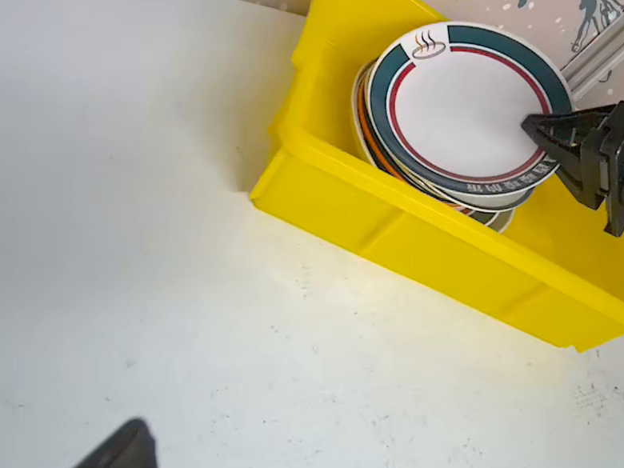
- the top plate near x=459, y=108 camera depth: 470 mm
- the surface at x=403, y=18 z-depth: 515 mm
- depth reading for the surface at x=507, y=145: 456 mm
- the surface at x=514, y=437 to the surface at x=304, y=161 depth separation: 90 mm
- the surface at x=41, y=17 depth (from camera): 427 mm
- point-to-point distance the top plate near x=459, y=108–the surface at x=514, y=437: 264 mm
